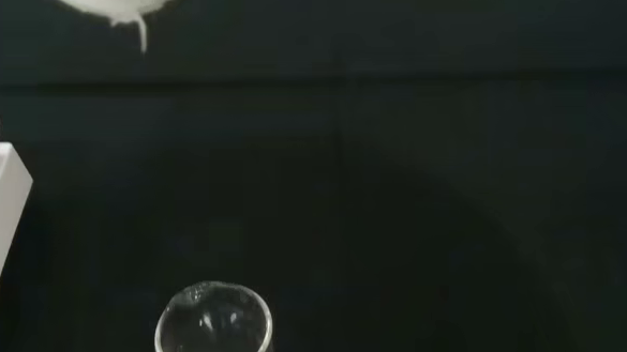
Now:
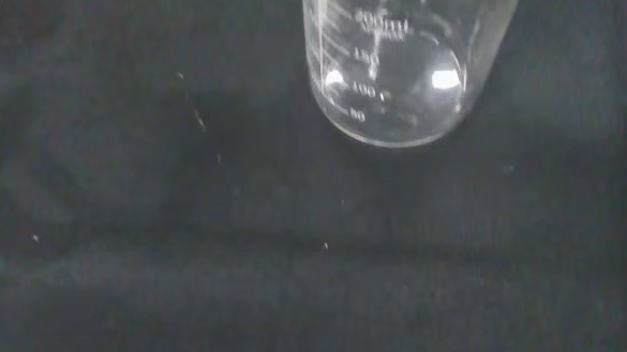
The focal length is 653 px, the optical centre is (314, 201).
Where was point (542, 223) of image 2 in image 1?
out of view
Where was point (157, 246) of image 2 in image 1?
out of view
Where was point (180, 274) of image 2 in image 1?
out of view
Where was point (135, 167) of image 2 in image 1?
out of view
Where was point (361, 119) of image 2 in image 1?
out of view
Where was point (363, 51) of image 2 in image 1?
out of view
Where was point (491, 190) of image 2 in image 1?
out of view
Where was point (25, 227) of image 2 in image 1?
out of view
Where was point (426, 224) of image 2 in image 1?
out of view
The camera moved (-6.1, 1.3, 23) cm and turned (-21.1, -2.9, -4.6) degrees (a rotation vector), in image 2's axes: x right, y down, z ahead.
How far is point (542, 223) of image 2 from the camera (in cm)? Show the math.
Match in image 1: out of view, so can't triangulate
Depth by eye: about 22.9 cm
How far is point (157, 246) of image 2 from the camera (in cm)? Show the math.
Match in image 1: out of view, so can't triangulate
Depth by eye: about 23.1 cm
